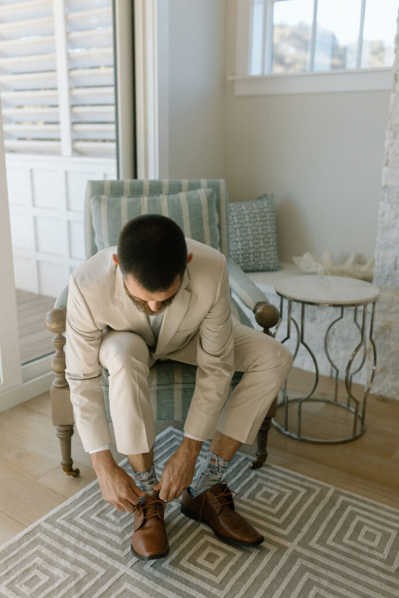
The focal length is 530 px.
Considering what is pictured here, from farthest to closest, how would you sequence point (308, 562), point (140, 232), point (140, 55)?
point (140, 55) → point (308, 562) → point (140, 232)

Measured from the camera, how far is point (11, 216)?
2146mm

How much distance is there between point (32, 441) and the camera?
1.96 m

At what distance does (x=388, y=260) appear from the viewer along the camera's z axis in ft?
7.30

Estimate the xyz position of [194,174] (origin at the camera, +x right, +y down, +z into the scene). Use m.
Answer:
(-0.03, -0.66, 2.79)

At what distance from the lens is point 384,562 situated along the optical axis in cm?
141

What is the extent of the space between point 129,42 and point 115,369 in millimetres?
1709

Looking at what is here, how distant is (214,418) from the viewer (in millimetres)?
1437

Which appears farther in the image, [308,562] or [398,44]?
[398,44]

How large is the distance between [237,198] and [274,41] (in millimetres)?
828

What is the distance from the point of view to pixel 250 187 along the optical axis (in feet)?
9.58

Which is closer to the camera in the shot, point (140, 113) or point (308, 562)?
point (308, 562)

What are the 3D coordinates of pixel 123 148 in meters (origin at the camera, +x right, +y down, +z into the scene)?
(-0.36, -0.71, 2.48)

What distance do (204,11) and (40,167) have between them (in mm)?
1166

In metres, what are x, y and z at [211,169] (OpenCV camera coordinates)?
(0.07, -0.71, 2.90)

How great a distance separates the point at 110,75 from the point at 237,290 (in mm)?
1258

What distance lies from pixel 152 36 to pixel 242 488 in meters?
1.92

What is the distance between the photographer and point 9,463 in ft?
5.97

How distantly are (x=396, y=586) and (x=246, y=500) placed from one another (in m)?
0.48

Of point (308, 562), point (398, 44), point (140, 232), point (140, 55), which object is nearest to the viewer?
point (140, 232)

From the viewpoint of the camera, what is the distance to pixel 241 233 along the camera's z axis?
260cm

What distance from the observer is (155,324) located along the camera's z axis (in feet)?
4.91

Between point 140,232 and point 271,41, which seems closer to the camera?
point 140,232
